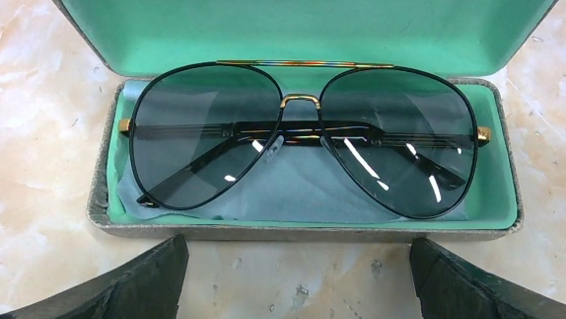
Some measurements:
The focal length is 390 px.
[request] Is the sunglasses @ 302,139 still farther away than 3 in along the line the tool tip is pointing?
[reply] no
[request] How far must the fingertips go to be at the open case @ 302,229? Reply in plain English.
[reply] Straight-line range from the fingertips to the open case @ 302,229: 9 mm.
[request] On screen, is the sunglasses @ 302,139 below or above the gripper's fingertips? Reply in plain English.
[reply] The sunglasses @ 302,139 appears above the gripper's fingertips in the photo.
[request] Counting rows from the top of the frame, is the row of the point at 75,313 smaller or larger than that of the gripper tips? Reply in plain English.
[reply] The row number is larger for the point at 75,313.
